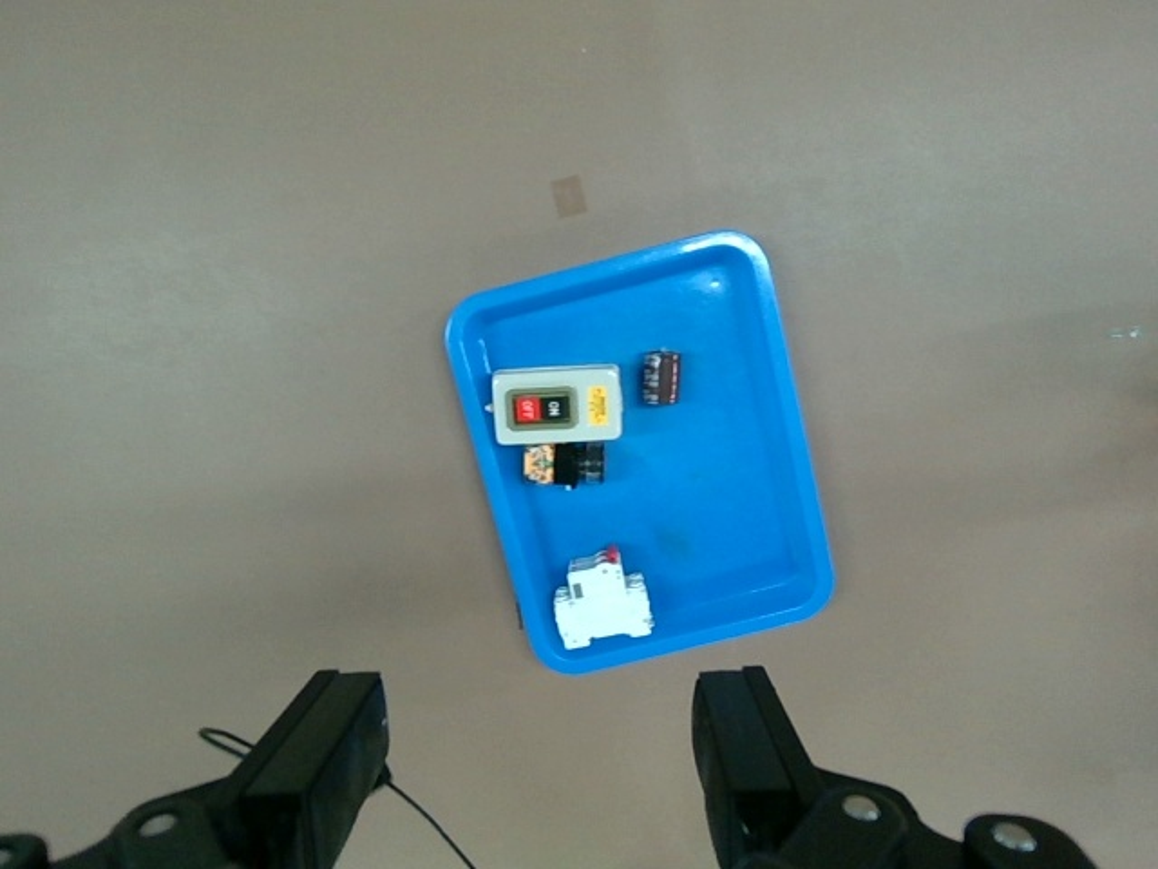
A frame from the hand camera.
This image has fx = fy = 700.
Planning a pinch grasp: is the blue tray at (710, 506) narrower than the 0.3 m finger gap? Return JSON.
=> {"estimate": true}
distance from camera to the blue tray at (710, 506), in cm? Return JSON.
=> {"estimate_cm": 60.7}
